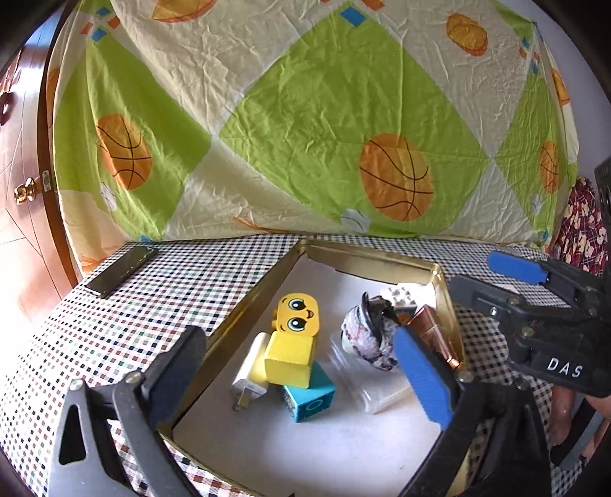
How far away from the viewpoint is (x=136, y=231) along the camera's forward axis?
0.402 meters

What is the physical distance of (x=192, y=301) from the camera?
27.9 centimetres

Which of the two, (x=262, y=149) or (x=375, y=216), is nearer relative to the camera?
(x=262, y=149)

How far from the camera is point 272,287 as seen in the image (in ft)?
0.865

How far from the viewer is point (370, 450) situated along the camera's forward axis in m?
0.122

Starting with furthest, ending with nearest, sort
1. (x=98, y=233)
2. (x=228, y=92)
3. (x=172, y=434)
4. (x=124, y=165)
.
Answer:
(x=98, y=233)
(x=124, y=165)
(x=228, y=92)
(x=172, y=434)

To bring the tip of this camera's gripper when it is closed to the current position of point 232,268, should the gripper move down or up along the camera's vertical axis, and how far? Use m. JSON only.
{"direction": "up", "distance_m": 0.023}

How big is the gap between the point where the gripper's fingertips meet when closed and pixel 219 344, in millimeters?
86

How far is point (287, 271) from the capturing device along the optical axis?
298 millimetres

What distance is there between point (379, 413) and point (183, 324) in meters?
0.222

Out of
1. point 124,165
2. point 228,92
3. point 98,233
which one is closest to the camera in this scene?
point 228,92

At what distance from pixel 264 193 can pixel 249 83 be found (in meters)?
0.197

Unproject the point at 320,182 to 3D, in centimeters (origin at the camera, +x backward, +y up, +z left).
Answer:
(-38.0, 13.4, -3.8)

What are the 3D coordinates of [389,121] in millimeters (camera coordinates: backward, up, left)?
(-318, 234, -151)

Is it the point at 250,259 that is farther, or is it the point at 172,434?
the point at 250,259

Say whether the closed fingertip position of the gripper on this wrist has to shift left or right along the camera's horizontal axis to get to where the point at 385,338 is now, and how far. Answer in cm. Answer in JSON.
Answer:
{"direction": "right", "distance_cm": 6.2}

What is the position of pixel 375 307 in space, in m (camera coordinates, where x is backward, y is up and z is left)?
(-0.179, -0.037, -0.062)

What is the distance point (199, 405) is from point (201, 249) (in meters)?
0.316

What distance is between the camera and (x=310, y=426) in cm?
14.3

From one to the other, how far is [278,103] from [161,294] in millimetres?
335

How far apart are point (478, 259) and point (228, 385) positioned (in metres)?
0.496

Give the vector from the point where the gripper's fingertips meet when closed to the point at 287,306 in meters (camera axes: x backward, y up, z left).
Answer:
(-0.088, -0.007, 0.010)

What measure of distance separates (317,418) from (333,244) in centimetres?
22.2

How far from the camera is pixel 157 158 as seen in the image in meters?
0.338

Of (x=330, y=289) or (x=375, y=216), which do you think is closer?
(x=330, y=289)

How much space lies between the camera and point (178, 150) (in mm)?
340

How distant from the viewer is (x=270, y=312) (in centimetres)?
24.9
